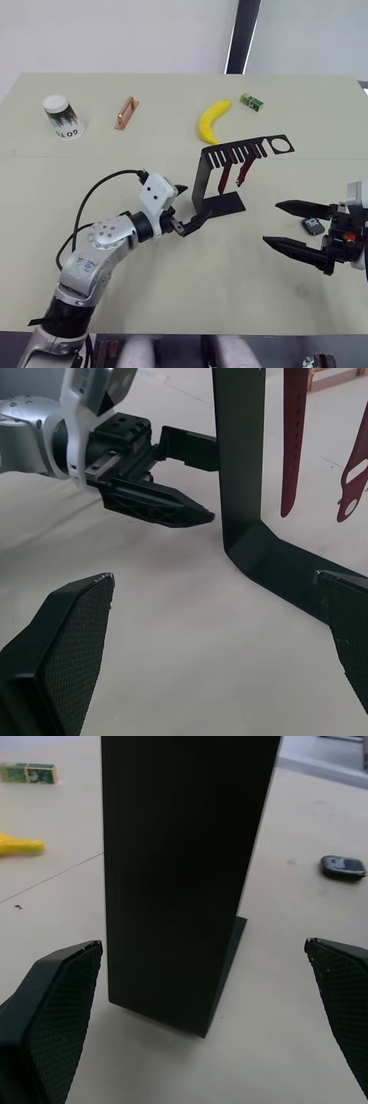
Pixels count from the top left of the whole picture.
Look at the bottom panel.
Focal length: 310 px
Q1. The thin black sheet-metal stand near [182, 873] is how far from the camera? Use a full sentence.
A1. The camera is separated from the thin black sheet-metal stand near [182, 873] by 10.5 cm.

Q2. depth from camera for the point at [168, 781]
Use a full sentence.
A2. From the viewpoint of this photo, the point at [168, 781] is 9.3 cm away.

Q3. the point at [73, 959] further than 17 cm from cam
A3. No.

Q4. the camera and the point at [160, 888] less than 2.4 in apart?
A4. No.

